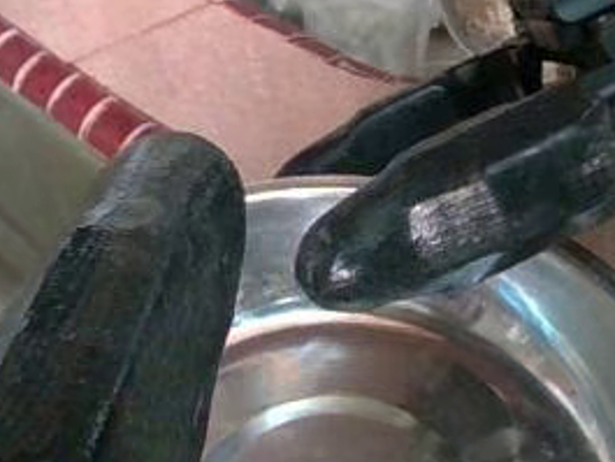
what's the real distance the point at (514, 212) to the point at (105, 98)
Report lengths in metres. 0.177 metres
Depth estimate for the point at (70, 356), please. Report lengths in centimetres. 6.7 centimetres
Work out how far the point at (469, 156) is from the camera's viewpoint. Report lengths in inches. 6.5 inches
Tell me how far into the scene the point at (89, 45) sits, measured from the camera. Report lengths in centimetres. 32.6 centimetres
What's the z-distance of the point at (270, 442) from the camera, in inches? 8.2 inches
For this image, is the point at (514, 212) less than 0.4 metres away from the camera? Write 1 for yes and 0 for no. 1
